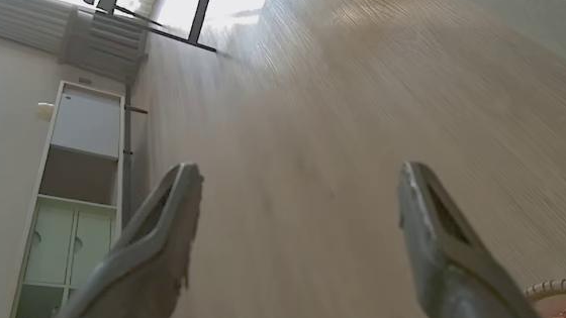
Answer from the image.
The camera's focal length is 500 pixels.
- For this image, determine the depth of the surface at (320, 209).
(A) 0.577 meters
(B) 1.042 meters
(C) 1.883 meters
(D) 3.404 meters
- (B)
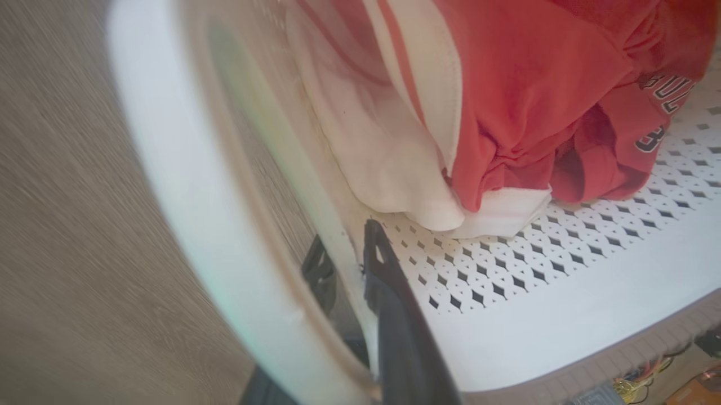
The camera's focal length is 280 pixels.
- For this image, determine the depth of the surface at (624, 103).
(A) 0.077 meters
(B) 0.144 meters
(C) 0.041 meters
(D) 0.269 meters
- (B)
